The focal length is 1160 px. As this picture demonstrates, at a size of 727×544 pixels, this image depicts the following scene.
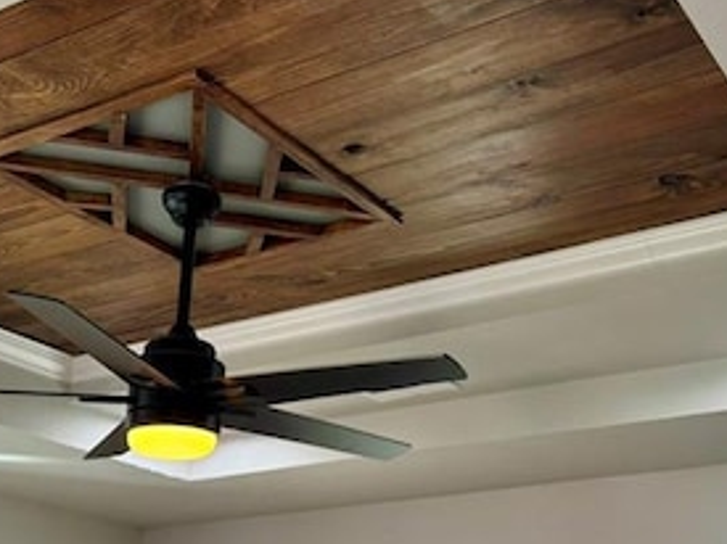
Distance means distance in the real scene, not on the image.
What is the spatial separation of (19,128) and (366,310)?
1227 millimetres

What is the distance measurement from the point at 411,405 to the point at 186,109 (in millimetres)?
1818

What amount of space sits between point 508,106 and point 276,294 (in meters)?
1.20

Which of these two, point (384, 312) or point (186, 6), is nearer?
point (186, 6)

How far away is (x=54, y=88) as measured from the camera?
2311 mm

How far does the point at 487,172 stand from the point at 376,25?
616 mm

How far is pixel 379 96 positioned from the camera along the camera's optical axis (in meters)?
2.30

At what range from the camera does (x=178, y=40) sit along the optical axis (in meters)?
2.15

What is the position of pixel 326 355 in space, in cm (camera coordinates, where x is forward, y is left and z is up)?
(357, 11, -26)

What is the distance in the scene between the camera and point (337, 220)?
2839mm

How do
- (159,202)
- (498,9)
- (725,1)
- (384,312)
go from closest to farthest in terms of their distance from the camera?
(725,1)
(498,9)
(159,202)
(384,312)

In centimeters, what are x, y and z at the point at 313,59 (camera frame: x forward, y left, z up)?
(218, 9, 40)

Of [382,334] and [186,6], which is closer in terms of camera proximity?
[186,6]

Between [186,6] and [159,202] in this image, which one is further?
[159,202]

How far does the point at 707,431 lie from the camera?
3599 mm

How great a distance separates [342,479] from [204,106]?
7.43 ft

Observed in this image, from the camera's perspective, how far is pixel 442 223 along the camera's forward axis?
2.84 meters

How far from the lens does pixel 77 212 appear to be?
2.81 m

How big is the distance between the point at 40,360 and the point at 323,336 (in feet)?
3.20

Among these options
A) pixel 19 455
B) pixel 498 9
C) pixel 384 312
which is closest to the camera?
pixel 498 9

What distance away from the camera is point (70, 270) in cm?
319

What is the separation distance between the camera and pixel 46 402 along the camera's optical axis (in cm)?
382

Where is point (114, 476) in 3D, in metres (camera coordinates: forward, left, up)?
(4.30, 0.92, -0.76)
